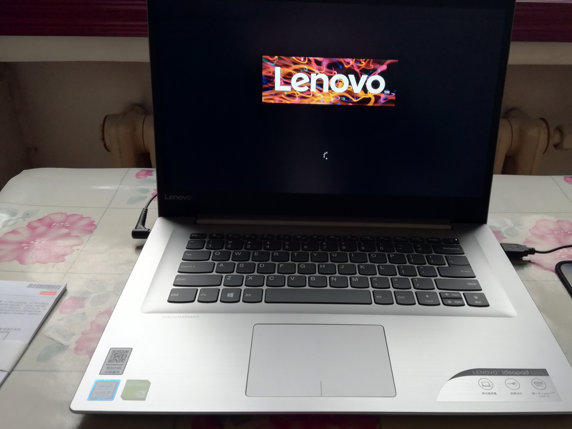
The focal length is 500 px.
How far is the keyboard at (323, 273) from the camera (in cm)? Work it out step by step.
Edges: (178, 267), (473, 271)
True size ≈ 27.8 cm
Size in the image = √((473 − 178)² + (271 − 267)²) = 295 px
Distance from the camera = focal length × true size ÷ size in the image = 500 × 27.8 ÷ 295 = 47.1 cm
